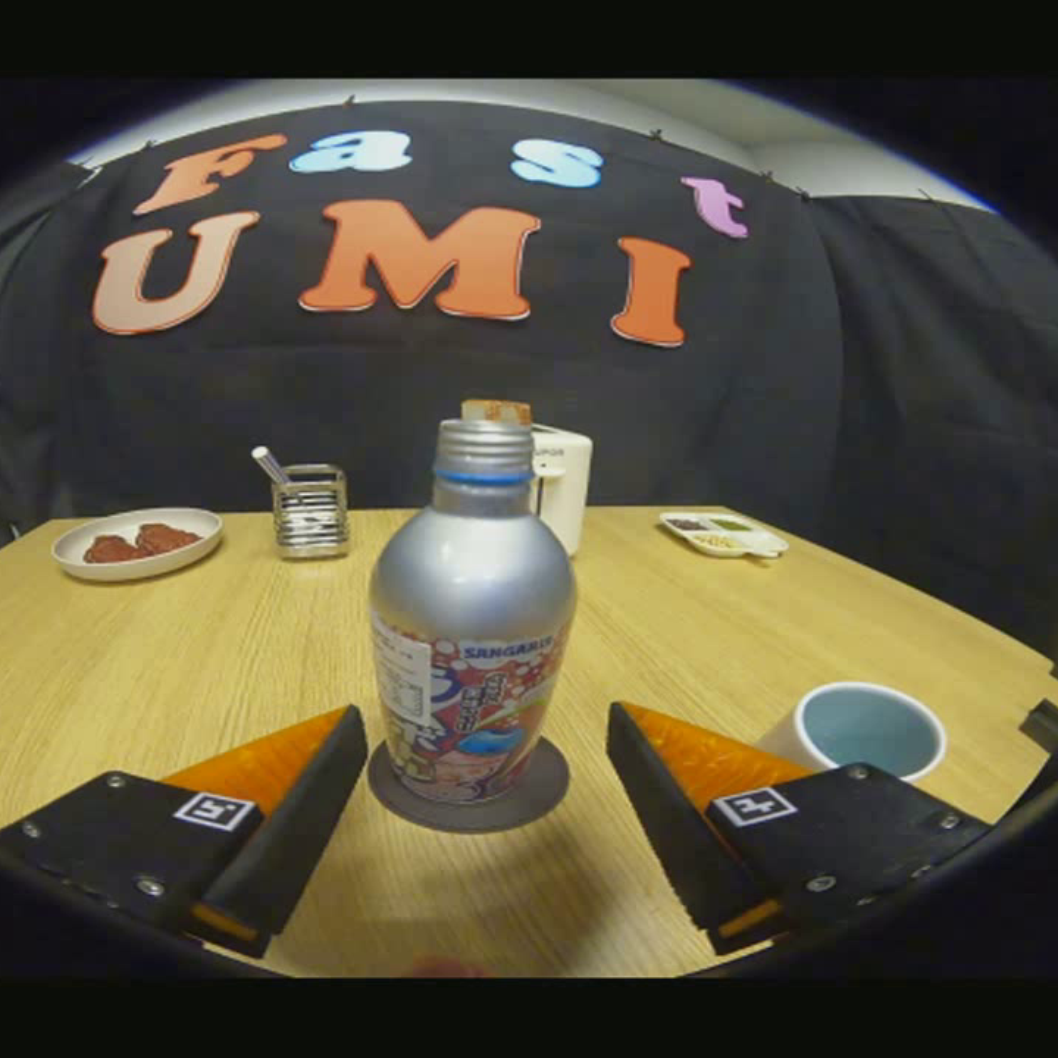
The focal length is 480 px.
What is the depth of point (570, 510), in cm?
51.2
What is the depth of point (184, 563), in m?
0.475
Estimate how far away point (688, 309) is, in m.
0.787
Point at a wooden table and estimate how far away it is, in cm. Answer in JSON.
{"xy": [108, 661], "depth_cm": 29.5}
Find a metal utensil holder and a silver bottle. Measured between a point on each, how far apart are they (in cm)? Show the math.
Metal utensil holder: pixel (310, 512), depth ≈ 52.5 cm
Silver bottle: pixel (472, 625), depth ≈ 15.2 cm
Gap in the image plane ≈ 19.8 cm
Depth gap = 52.5 - 15.2 = 37.3 cm
Distance = sqrt(gap in the image plane^2 + depth gap^2) = sqrt(19.8^2 + 37.3^2) = 42.2 cm
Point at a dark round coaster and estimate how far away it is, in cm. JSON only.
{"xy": [469, 801], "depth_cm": 20.5}
